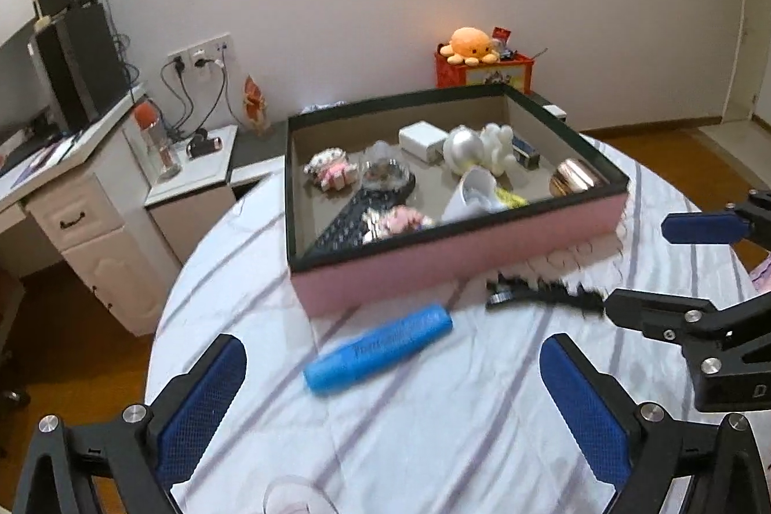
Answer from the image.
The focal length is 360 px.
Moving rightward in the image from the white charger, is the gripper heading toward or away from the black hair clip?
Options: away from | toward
toward

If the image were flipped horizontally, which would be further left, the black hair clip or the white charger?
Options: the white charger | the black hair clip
the black hair clip

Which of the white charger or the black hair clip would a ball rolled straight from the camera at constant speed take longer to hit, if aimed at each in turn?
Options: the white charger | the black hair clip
the white charger

